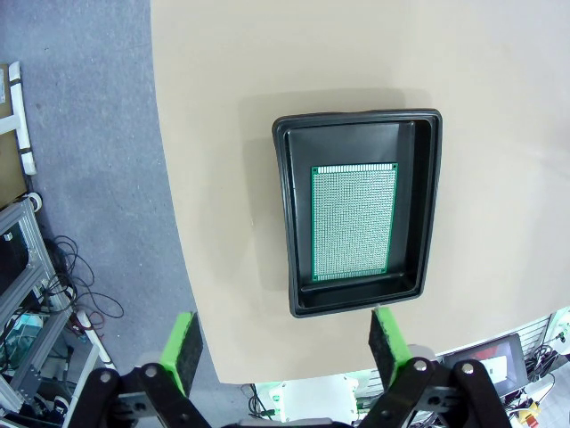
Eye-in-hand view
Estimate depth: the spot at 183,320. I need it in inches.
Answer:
The depth is 5.1 inches.
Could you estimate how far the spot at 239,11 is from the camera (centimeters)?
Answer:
21.3 centimeters.
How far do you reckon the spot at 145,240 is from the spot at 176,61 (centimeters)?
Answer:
113.9 centimeters or so.
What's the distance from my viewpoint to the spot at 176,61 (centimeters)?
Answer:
The camera is 22.6 centimeters from the spot at 176,61.
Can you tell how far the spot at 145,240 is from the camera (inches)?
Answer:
Estimated at 48.6 inches.
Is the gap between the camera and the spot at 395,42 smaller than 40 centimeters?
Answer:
yes
